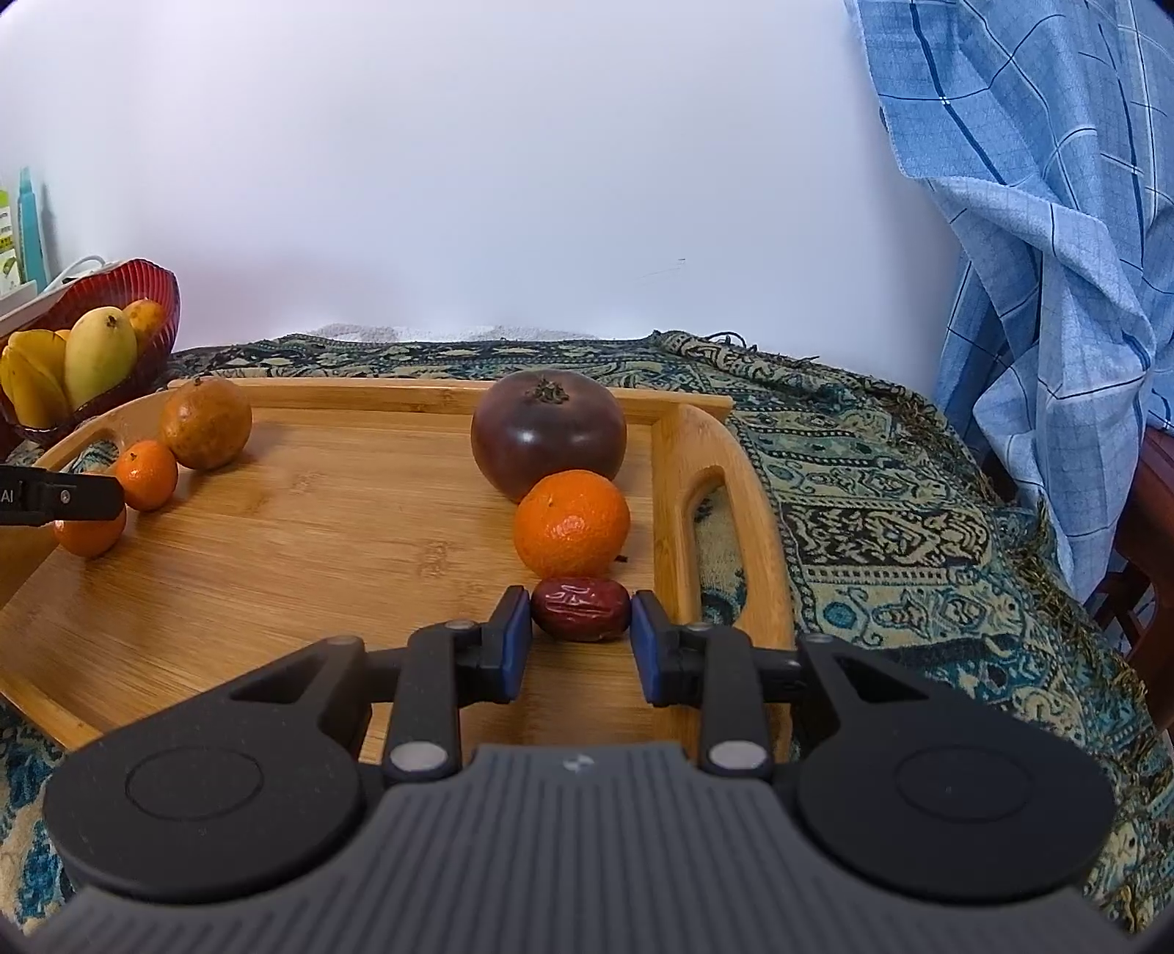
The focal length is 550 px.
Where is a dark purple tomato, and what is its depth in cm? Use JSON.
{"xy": [549, 434], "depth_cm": 20.8}
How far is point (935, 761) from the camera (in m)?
0.048
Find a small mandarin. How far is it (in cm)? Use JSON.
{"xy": [149, 474], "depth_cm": 20.2}
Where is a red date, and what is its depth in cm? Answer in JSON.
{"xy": [582, 607], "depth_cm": 15.2}
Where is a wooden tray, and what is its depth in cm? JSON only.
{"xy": [309, 529], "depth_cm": 21.0}
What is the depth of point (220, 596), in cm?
17.4
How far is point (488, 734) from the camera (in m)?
0.138
